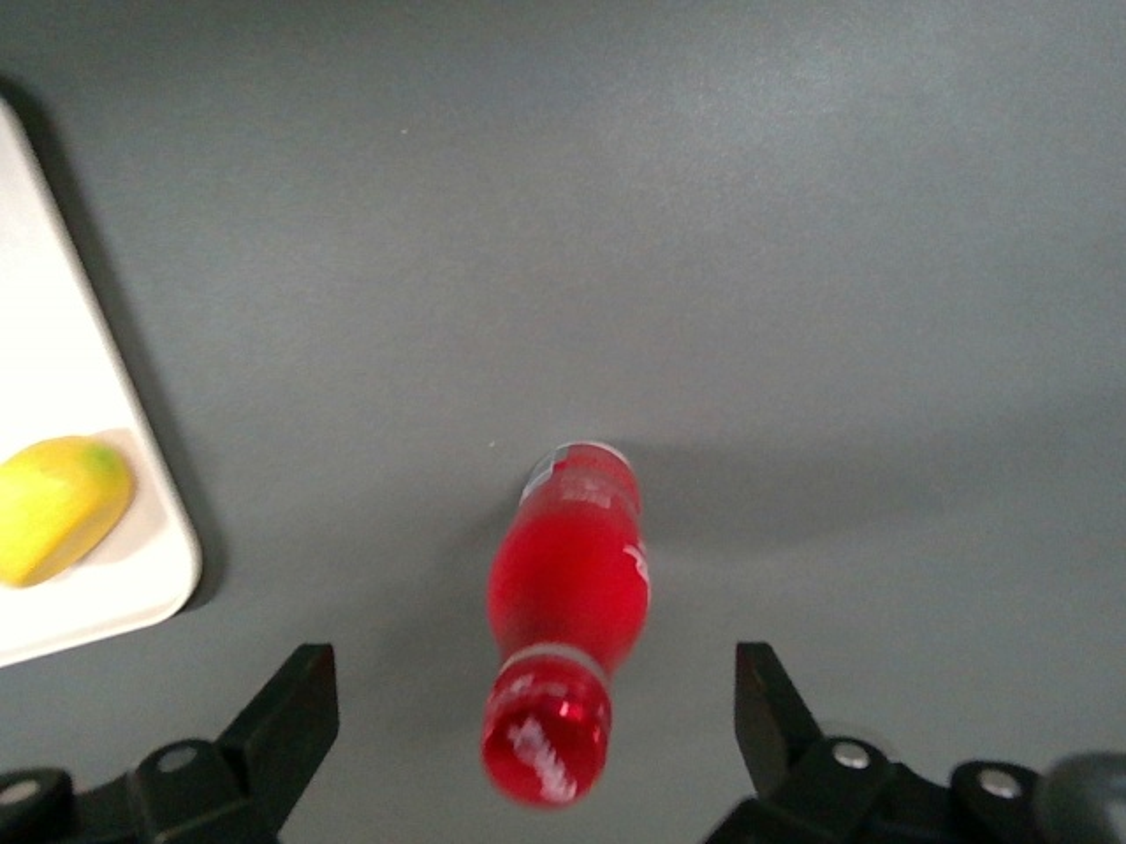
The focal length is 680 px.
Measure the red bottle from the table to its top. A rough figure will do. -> 181 millimetres
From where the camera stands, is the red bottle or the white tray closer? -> the red bottle
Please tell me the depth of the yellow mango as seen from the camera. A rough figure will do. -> 279 millimetres
